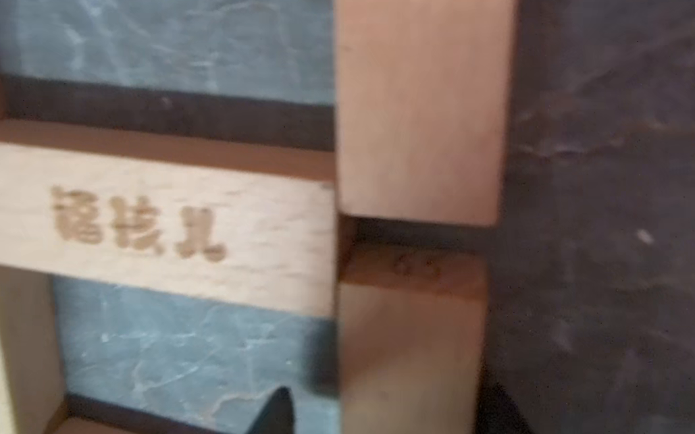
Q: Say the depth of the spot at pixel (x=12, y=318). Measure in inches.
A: Its depth is about 4.3 in.
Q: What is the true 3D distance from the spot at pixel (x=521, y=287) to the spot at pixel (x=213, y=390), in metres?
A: They're about 0.076 m apart.
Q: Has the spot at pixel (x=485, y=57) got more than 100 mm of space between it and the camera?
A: No.
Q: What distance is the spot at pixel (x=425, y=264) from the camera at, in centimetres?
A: Roughly 8.2 cm from the viewpoint.
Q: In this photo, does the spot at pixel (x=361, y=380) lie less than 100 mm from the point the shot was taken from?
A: Yes.
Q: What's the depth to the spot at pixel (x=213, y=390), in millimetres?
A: Close to 117 mm.
